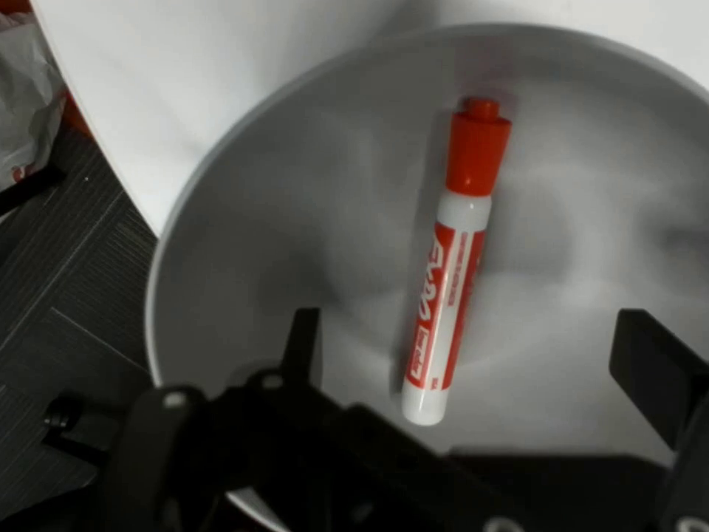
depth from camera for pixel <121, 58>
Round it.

0.17 metres

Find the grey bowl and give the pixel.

<255, 222>

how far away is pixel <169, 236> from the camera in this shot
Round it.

0.12 metres

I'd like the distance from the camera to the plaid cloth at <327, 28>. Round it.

not in the image

